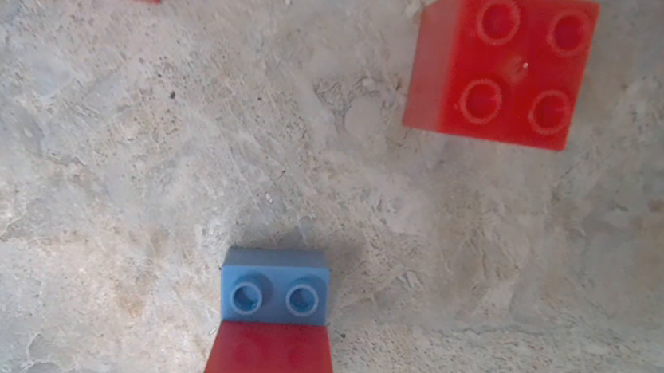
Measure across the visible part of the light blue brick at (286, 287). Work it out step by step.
True size ~ 3.1 cm
Edge pixels: (222, 284), (328, 289)
Size in the image = sqrt((328 - 222)**2 + (289 - 284)**2) = 106 px
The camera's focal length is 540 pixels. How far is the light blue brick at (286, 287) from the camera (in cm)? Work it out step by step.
Distance from the camera = focal length * true size / size in the image = 540 * 3.1 / 106 = 15.8 cm
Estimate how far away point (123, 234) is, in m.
0.173
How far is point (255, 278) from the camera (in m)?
0.155
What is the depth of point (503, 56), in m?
0.124
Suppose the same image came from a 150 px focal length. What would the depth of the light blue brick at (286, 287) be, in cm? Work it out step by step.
Distance from the camera = focal length * true size / size in the image = 150 * 3.1 / 106 = 4.4 cm
